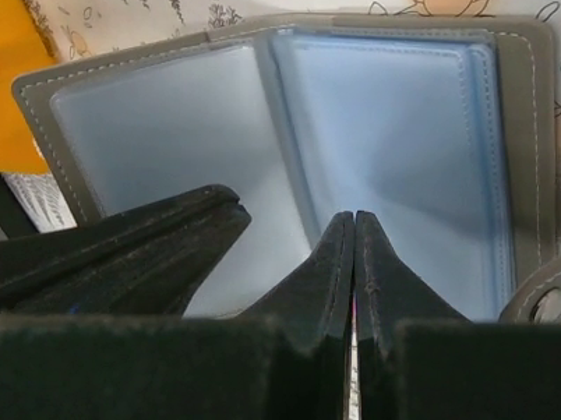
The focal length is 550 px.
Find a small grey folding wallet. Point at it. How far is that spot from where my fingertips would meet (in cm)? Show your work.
Where the fingertips would meet: pixel (355, 225), depth ≈ 14.9 cm
Small grey folding wallet: pixel (408, 119), depth ≈ 14.3 cm
Ahead = object depth − fingertip depth = 14.3 − 14.9 = -0.6 cm
Right of the fingertips ≈ 1.4 cm
Down from the fingertips ≈ -2.8 cm
Total distance = √(ahead² + right² + down²) = √((-0.6)² + 1.4² + (-2.8)²) = 3.2 cm
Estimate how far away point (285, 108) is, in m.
0.17
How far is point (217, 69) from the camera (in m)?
0.16
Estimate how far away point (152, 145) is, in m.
0.16
